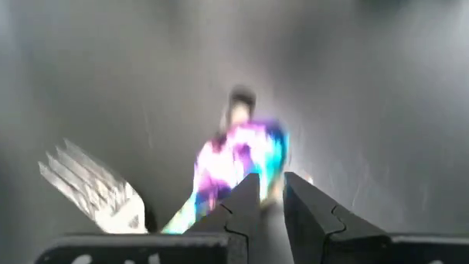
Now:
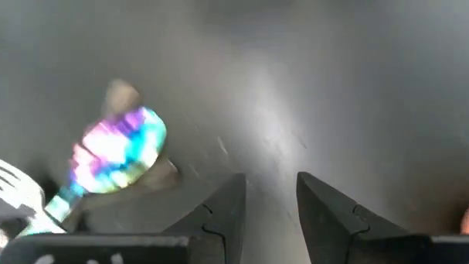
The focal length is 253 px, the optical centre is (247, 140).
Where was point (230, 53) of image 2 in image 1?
[348, 52]
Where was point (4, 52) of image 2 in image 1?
[99, 46]
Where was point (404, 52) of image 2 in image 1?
out of view
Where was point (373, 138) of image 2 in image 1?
out of view
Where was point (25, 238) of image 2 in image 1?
on the gripper
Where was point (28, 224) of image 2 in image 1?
hidden
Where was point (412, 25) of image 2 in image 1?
out of view
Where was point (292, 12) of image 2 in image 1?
[409, 14]
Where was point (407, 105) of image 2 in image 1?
out of view
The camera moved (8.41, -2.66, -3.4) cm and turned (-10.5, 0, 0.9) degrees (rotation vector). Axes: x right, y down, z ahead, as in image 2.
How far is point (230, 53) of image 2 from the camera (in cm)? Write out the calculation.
Match in image 1: (348, 52)
Lens distortion: small
With the camera's turn undone = (348, 52) rotated by (10.5, 0, -0.9) degrees = (355, -6)
Disparity in x = 355 - 230 = 125 px
Pixels from centre = 355 - 247 = 108 px
Depth = (focal length * move right - pixels from centre * move ahead) / disparity = (253 * 8.41 - 108 * (-3.4)) / 125 = (2127.73 - (-367.2)) / 125 = 2494.93 / 125 = 20.0 cm
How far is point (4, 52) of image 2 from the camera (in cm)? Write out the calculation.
Match in image 1: (99, 46)
Lens distortion: small
With the camera's turn undone = (99, 46) rotated by (10.5, 0, -0.9) degrees = (84, -9)
Disparity in x = 84 - 4 = 80 px
Pixels from centre = 84 - 247 = -163 px
Depth = (focal length * move right - pixels from centre * move ahead) / disparity = (253 * 8.41 - (-163) * (-3.4)) / 80 = (2127.73 - 554.2) / 80 = 1573.53 / 80 = 19.7 cm
